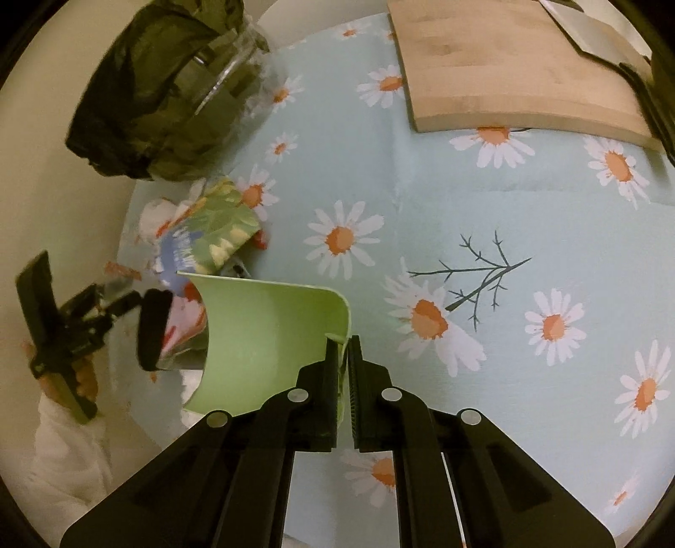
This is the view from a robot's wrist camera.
Input: camera to the point at (137, 301) distance pls
Use mm.
Output: 212
Input: Please tell me the depth of the point at (372, 368) as seen from the camera. Use mm.
Output: 94
Input: Work out how far the point at (518, 416) is from the camera's viewpoint. Use mm.
Output: 101
Input: Estimate depth: the point at (441, 294). Use mm.
Output: 134
Input: How much distance lies between the point at (137, 301) and the point at (242, 339), point to point, in mm?
Output: 170
